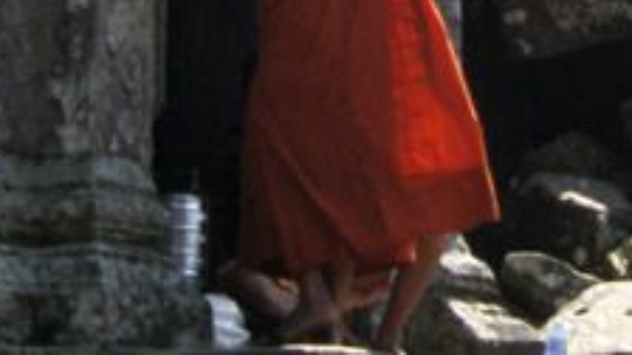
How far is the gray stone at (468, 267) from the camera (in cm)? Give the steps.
Endpoints: (430, 291), (500, 291)
Physical size ≈ 22.4 cm
Size in the image = 500 − 430 = 70 px
Focal length ≈ 2000 px
Distance = focal length × physical size ÷ size in the image = 2000 × 22.4 ÷ 70 = 640.0 cm
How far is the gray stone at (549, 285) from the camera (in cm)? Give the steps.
Endpoints: (503, 256), (580, 294)
Physical size ≈ 30.2 cm
Size in the image = √((580 − 503)² + (294 − 256)²) = 86 px
Distance = focal length × physical size ÷ size in the image = 2000 × 30.2 ÷ 86 = 702.3 cm
